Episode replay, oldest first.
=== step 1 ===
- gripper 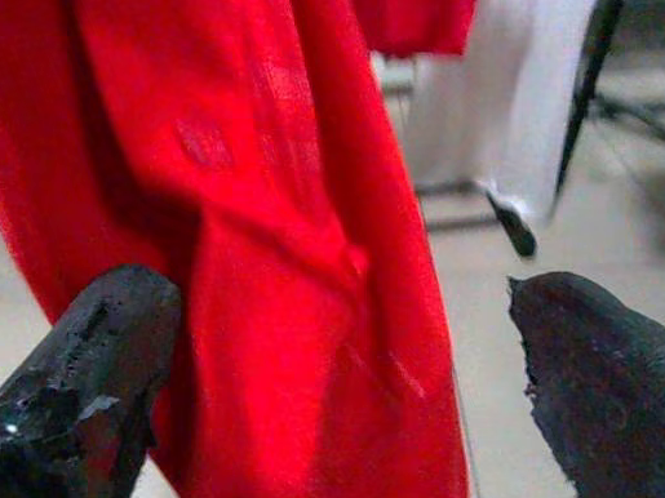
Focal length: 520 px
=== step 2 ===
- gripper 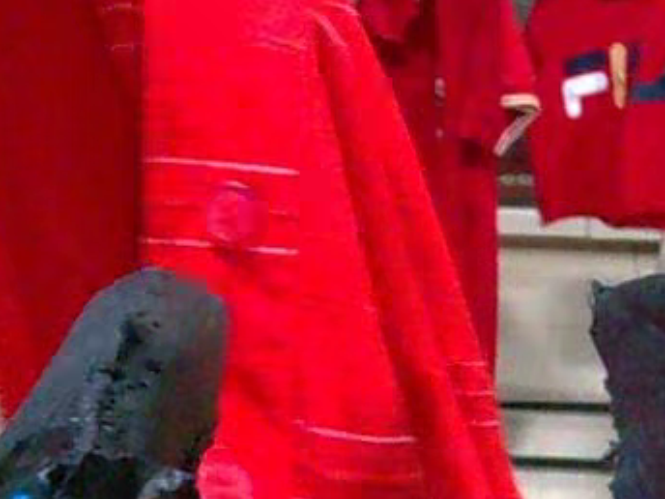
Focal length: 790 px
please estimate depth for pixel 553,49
roughly 1003 mm
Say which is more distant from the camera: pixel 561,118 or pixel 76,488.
pixel 561,118
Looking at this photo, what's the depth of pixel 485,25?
roughly 863 mm
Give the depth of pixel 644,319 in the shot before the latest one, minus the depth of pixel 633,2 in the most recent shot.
-825 mm
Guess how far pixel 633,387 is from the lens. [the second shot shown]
roughly 91 mm
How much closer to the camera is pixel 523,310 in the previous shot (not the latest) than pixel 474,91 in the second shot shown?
791 mm
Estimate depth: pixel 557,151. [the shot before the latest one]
roughly 967 mm
